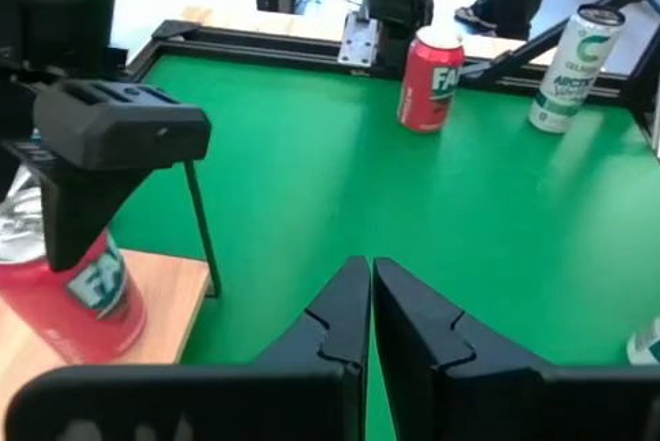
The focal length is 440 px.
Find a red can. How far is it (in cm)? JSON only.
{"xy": [435, 60], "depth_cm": 50.8}
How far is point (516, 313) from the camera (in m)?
0.411
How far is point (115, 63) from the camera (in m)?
0.206
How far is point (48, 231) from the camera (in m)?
0.196
